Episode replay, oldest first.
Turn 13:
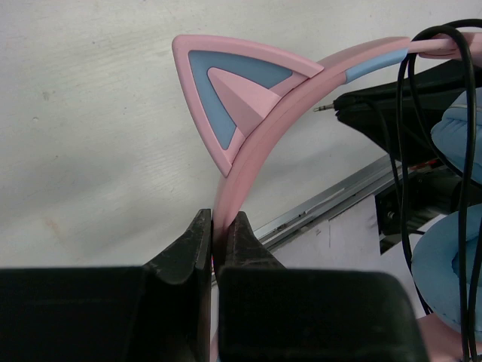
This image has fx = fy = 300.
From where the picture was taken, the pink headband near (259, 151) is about 11cm away.
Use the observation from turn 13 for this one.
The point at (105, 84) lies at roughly 25cm from the camera.
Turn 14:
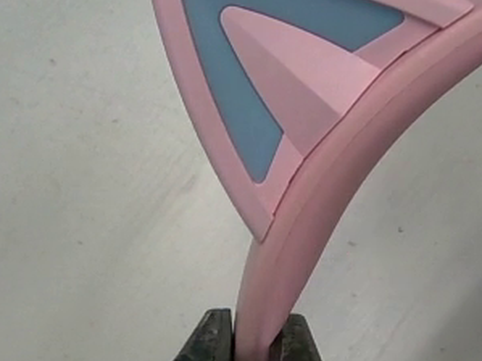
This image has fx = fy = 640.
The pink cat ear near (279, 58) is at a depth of 11cm.
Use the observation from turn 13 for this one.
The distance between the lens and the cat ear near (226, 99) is 11cm.
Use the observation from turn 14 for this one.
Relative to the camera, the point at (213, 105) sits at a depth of 11cm.
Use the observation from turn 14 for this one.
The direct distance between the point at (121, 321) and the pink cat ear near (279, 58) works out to 21cm.
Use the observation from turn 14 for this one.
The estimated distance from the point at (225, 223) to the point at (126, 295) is 6cm.
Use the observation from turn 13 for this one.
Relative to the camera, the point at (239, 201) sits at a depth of 12cm.
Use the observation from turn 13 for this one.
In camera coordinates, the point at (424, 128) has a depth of 20cm.
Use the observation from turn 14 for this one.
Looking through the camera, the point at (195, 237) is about 29cm away.
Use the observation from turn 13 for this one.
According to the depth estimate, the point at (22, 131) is 23cm from the camera.
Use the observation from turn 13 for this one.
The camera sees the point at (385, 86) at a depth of 21cm.
